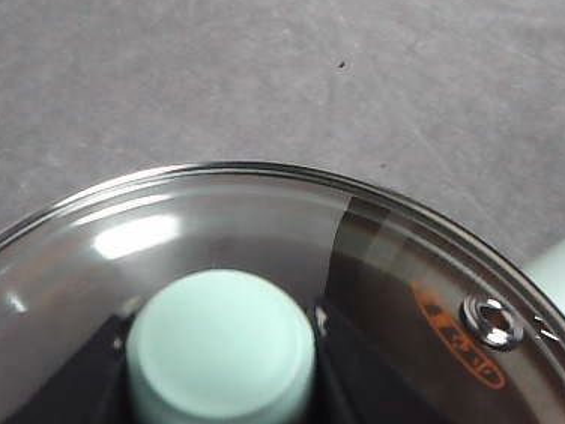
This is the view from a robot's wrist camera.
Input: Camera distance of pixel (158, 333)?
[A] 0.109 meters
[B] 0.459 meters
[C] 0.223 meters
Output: A
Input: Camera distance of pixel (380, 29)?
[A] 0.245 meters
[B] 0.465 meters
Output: B
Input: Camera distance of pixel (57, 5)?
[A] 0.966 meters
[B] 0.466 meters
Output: B
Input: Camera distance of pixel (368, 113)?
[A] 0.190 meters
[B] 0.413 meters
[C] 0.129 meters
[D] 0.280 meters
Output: B
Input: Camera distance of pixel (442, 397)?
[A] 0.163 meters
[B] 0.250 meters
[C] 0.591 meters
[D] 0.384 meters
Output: A
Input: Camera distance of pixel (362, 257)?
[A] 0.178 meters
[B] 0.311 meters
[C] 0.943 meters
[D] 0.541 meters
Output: A
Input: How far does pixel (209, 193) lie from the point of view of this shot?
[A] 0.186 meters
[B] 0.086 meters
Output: A
